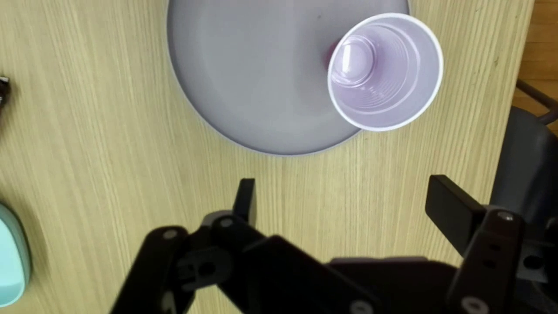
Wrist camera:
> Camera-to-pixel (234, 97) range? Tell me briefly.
Approximately 38.0 centimetres.
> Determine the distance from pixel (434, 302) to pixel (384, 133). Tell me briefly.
Somewhere around 33.7 centimetres.
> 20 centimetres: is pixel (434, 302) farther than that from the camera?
no
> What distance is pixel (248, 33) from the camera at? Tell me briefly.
Roughly 35.6 centimetres.
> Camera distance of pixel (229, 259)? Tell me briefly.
About 11.2 centimetres.
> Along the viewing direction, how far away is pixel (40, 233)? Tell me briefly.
About 45.9 centimetres.
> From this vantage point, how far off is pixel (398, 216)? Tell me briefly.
Pixel (398, 216) sits about 44.2 centimetres away.
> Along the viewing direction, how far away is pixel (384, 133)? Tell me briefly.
The depth is 40.0 centimetres.
